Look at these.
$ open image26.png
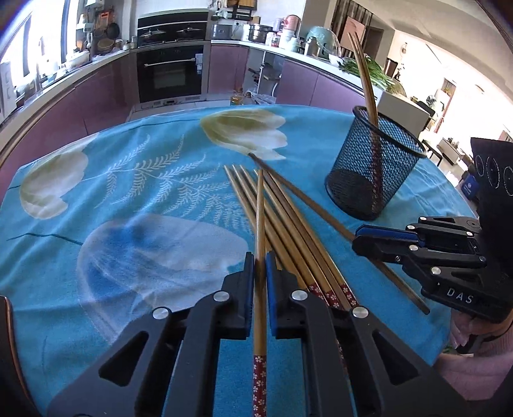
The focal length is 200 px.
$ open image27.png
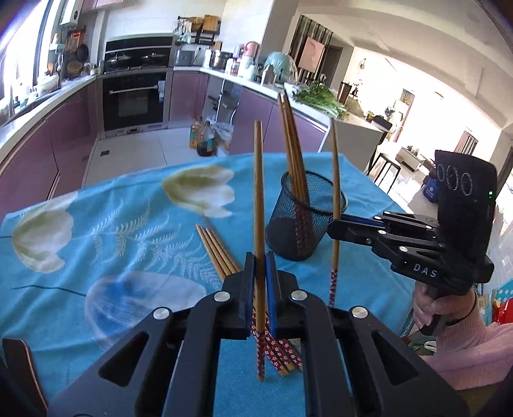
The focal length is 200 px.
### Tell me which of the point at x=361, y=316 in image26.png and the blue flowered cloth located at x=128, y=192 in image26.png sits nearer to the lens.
point at x=361, y=316 in image26.png

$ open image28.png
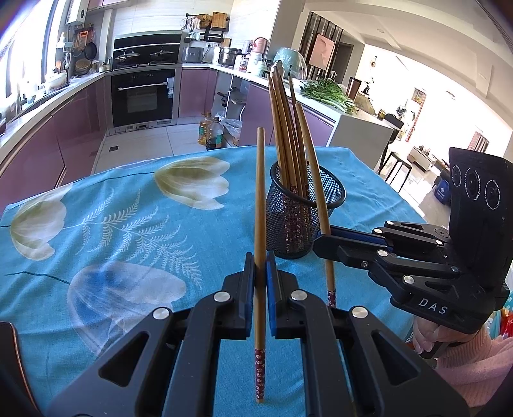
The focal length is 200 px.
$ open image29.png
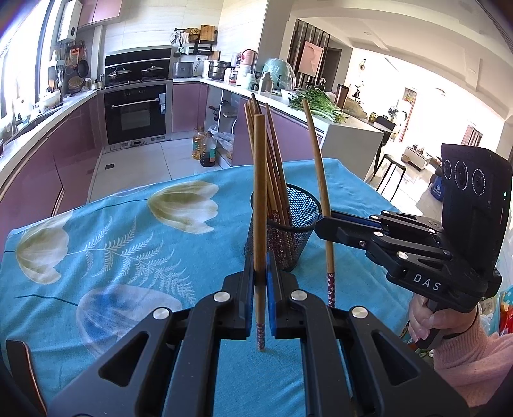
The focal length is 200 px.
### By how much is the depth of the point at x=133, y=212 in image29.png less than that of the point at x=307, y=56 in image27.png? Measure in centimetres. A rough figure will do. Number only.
256

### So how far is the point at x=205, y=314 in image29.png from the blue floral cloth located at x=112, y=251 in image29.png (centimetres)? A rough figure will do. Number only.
25

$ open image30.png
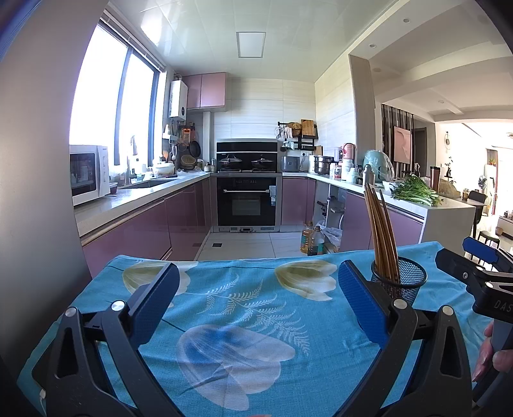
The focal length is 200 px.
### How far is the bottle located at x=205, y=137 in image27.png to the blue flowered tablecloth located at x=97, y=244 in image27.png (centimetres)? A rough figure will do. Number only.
174

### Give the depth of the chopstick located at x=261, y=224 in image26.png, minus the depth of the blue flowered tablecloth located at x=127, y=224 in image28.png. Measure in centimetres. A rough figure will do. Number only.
-7

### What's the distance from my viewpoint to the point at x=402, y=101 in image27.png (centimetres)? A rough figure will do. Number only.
405

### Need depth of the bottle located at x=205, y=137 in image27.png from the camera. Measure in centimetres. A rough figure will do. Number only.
175

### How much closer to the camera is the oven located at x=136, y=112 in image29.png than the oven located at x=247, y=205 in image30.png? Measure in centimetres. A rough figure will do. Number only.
80

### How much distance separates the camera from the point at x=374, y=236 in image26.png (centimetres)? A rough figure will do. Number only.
13

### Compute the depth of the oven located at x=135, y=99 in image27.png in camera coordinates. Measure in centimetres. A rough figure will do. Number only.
164

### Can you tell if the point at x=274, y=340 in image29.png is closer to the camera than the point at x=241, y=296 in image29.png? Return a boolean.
false

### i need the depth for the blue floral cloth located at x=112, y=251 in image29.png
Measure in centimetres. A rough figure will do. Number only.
23

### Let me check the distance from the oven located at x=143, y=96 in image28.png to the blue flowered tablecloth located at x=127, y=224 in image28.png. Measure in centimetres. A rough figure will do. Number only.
224

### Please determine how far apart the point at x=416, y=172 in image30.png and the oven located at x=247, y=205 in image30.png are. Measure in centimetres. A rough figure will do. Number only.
248

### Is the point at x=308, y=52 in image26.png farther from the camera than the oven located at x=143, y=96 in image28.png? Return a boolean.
false

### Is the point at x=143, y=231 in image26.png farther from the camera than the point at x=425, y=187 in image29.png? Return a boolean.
false

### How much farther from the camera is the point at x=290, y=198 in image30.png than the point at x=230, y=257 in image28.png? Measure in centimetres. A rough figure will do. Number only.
231

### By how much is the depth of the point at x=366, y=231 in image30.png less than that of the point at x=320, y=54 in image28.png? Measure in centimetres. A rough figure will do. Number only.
162

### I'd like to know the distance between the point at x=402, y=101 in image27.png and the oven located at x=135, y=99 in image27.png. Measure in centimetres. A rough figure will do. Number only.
643

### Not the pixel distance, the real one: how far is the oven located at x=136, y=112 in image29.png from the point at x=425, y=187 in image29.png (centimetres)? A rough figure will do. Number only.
520

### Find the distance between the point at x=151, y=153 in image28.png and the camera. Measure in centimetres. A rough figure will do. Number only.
162

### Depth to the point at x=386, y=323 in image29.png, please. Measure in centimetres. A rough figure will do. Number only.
21

